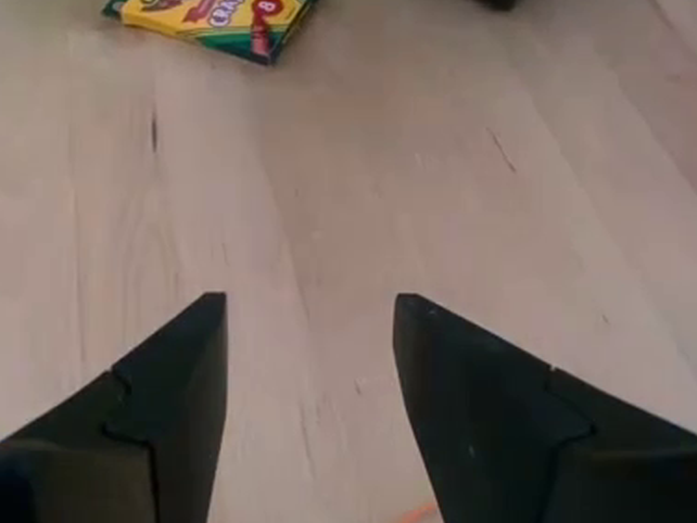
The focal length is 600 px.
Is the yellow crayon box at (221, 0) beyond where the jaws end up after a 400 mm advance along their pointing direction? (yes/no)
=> No.
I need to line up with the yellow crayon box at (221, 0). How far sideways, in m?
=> The arm's lateral step to align the jaws with the yellow crayon box at (221, 0) is 0.035 m to the left.
